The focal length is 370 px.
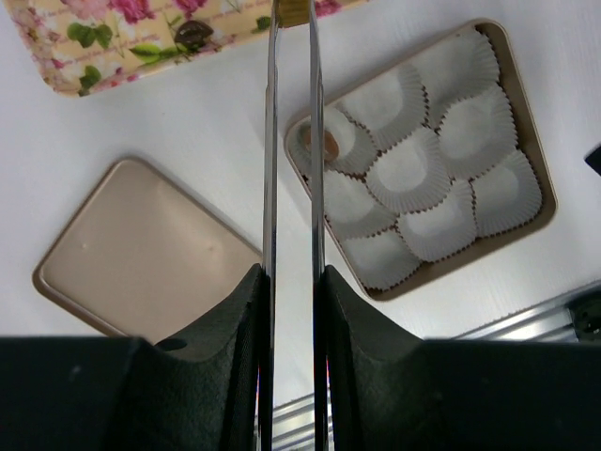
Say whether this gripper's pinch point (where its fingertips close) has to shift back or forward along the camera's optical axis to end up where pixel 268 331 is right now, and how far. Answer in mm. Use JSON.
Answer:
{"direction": "back", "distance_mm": 37}

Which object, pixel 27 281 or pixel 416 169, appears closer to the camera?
pixel 416 169

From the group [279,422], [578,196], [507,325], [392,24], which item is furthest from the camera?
[279,422]

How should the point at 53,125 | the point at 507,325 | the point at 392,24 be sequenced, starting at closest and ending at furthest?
the point at 392,24 < the point at 53,125 < the point at 507,325

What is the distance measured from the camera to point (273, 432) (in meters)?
0.471

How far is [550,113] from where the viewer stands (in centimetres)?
33.6

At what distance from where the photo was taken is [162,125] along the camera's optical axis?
332 millimetres

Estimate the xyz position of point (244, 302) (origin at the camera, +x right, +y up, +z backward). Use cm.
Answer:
(-1.5, -2.0, -10.1)

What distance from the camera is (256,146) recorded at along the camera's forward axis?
0.341 meters

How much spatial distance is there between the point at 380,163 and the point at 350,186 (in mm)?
40

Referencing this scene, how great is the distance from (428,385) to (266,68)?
1.064ft

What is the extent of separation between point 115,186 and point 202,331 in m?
0.317

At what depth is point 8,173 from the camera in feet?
1.127

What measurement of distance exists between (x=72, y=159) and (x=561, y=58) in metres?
0.449

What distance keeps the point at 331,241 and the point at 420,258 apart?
3.45 inches

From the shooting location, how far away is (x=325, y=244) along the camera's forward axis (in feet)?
1.231

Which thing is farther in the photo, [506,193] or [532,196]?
[506,193]

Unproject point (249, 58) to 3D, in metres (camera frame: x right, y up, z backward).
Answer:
(-0.044, 0.144, -0.314)

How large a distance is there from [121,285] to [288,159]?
0.748 ft

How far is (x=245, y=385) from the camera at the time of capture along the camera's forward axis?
68 millimetres

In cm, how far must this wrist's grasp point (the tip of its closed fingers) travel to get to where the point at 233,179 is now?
22.1

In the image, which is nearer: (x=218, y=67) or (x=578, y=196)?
(x=218, y=67)

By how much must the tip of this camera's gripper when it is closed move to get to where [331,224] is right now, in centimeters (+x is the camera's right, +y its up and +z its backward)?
(3.0, 2.1, -18.7)

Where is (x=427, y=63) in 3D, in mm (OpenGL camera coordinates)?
(108, 140, -313)

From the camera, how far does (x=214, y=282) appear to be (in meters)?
0.391

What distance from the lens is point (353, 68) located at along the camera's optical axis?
318 mm

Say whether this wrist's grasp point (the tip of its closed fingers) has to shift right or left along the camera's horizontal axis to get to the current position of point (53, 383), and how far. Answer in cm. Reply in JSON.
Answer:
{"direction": "left", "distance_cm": 1.8}
